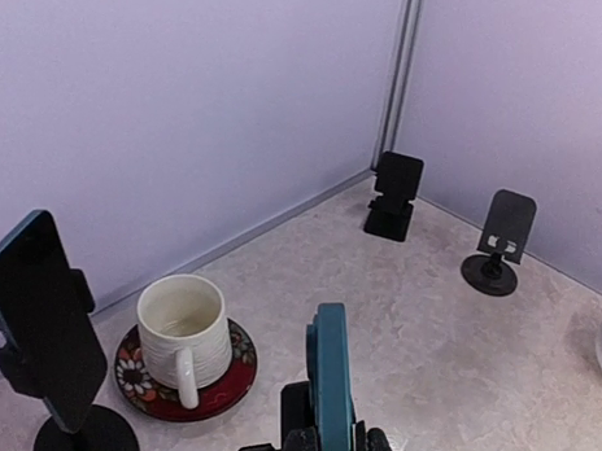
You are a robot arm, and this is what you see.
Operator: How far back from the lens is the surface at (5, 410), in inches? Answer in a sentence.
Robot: It's roughly 16.0 inches from the lens.
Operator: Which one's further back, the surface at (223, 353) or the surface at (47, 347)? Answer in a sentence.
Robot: The surface at (223, 353) is farther.
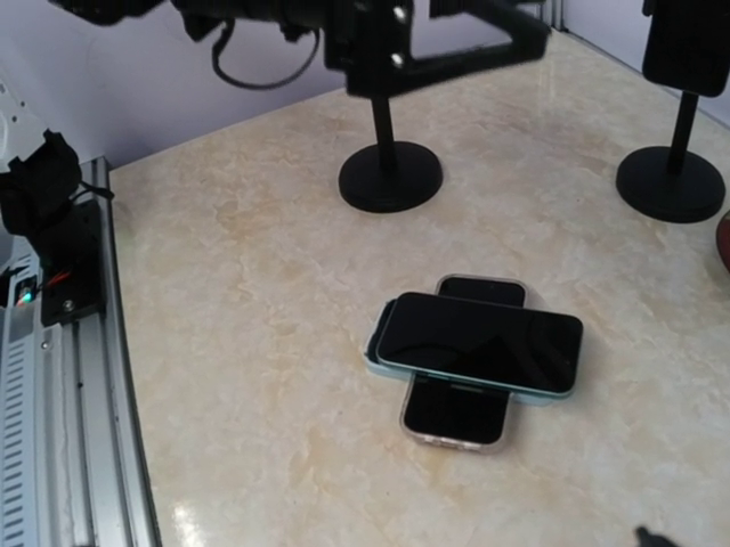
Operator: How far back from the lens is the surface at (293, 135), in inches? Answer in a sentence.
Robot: It's roughly 28.7 inches from the lens.
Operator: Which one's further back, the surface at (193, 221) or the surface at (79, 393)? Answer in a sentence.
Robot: The surface at (193, 221) is farther.
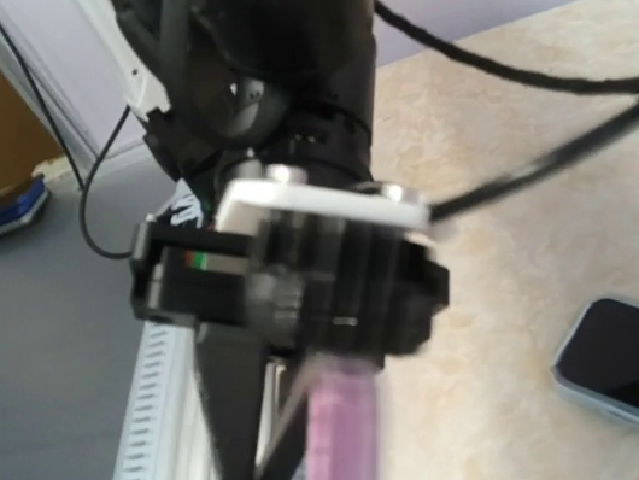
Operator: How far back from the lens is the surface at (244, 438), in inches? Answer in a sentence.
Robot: It's roughly 6.7 inches from the lens.
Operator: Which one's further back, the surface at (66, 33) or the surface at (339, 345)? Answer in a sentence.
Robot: The surface at (66, 33) is farther.
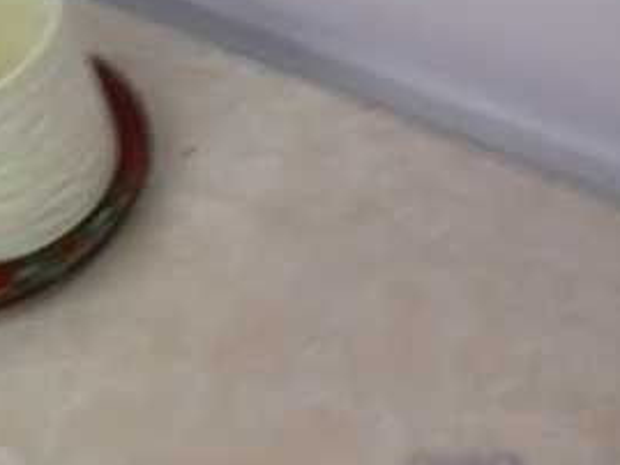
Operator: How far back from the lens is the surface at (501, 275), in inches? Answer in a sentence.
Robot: It's roughly 18.3 inches from the lens.
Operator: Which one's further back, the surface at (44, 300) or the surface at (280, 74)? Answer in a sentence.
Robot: The surface at (280, 74) is farther.
